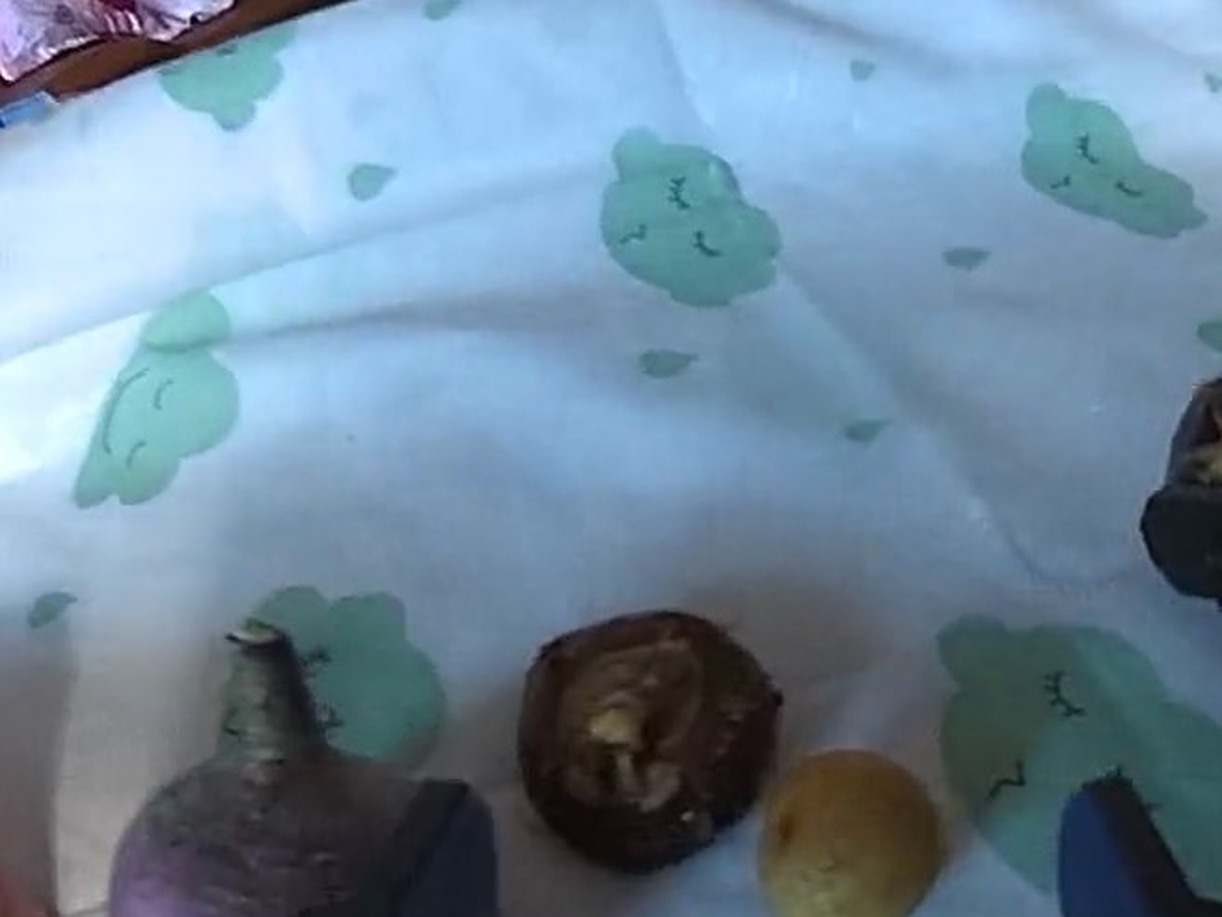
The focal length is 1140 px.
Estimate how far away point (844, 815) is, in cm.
14.3
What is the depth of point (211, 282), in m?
0.274
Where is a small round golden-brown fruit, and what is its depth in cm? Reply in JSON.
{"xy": [852, 832], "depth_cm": 14.2}
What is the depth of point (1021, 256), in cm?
27.9
